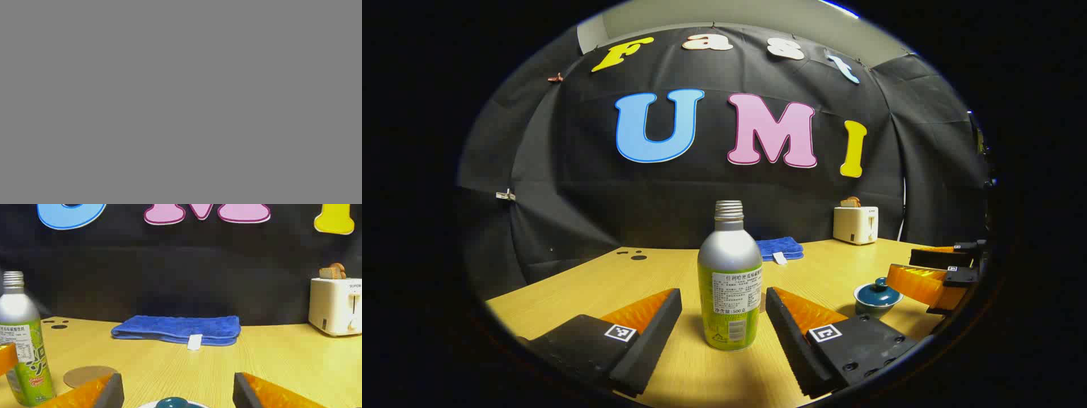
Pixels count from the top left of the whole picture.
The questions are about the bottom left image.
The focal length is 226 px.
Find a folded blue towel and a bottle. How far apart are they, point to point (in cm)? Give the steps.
Folded blue towel: at (177, 329), depth ≈ 62.4 cm
Bottle: at (24, 341), depth ≈ 18.6 cm
Difference in the image plane ≈ 18.0 cm
Depth difference = 62.4 - 18.6 = 43.8 cm
Straight-line distance = sqrt(difference in the image plane^2 + depth difference^2) = sqrt(18.0^2 + 43.8^2) = 47.4 cm
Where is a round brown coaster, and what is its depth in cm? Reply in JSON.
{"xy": [88, 374], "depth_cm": 33.7}
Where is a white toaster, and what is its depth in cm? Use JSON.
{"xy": [339, 304], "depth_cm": 47.1}
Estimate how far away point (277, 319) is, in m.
0.695
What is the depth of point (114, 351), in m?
0.488
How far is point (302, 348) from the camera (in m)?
0.448
